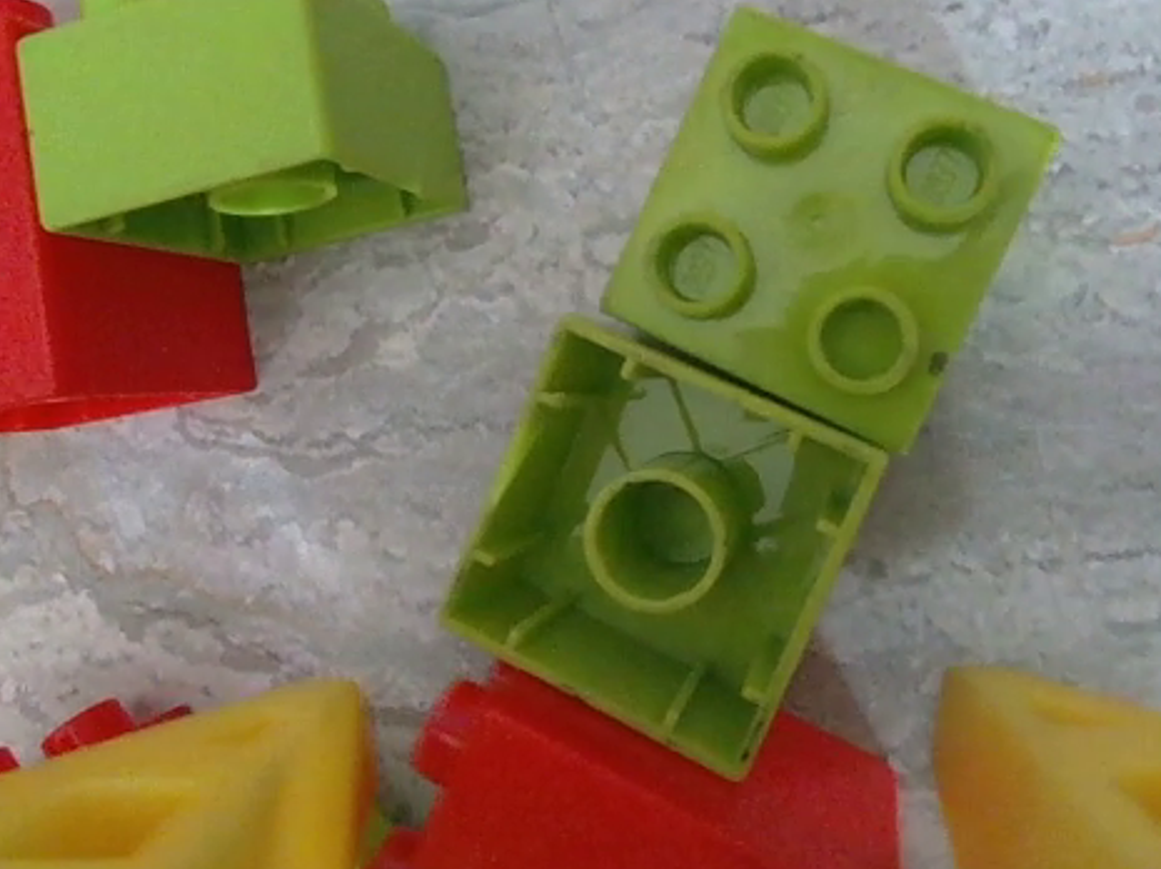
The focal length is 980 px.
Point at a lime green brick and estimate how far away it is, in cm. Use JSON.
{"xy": [248, 113], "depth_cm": 8.8}
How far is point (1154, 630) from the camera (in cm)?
9.8
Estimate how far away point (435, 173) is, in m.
0.109
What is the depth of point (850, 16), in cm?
10.6
